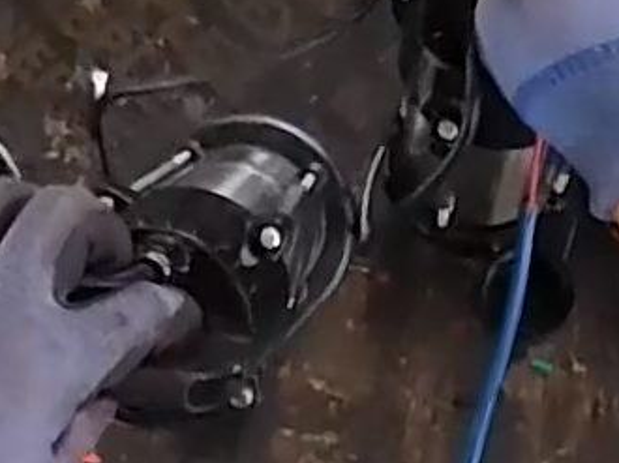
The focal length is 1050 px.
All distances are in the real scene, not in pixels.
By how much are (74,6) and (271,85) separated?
158 mm

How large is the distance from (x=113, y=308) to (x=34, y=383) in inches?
1.38

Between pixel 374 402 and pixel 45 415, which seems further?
pixel 374 402

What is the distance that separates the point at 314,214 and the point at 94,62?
0.762 ft

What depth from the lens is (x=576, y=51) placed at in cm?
35.8

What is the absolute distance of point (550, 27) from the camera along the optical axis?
36.2 cm

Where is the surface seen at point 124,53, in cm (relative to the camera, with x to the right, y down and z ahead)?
(-12.9, -12.5, 73.7)

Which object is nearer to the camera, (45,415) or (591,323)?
(45,415)

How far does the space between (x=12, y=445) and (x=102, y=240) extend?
0.243ft

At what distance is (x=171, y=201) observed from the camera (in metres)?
0.483

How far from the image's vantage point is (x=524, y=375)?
2.155ft

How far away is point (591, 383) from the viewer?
0.655 meters

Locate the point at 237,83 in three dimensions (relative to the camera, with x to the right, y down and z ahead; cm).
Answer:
(-5.0, -10.4, 73.3)

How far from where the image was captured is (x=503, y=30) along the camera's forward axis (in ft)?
1.247

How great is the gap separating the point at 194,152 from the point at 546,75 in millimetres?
279

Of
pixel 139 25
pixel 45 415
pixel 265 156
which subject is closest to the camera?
pixel 45 415

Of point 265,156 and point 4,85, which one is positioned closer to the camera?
point 265,156

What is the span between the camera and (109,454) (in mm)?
660

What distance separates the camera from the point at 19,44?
0.747m

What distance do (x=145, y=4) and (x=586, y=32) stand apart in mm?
442

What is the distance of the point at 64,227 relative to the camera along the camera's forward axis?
360 mm

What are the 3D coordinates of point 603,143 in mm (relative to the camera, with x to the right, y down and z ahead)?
(100, -30, 355)

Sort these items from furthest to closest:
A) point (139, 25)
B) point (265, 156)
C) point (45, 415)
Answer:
point (139, 25), point (265, 156), point (45, 415)
